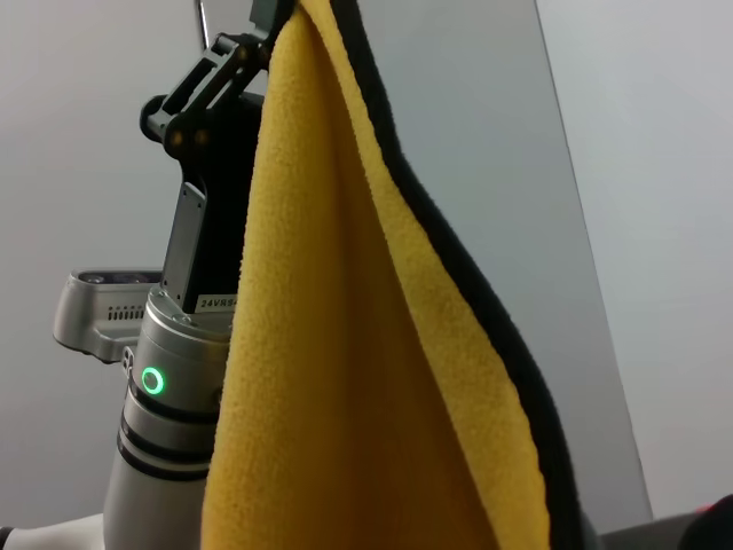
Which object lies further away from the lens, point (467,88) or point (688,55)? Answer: point (467,88)
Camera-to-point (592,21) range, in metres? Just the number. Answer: 0.750
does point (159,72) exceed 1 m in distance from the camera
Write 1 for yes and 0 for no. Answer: 0
